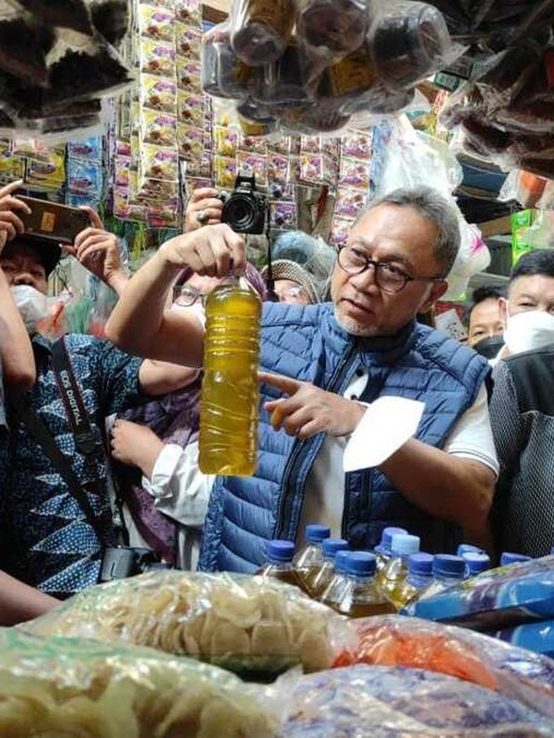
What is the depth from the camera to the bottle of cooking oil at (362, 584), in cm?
119.2
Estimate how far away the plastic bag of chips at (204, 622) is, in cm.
76.6
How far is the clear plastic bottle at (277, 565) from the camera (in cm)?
129.5
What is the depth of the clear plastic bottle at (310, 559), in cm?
137.7
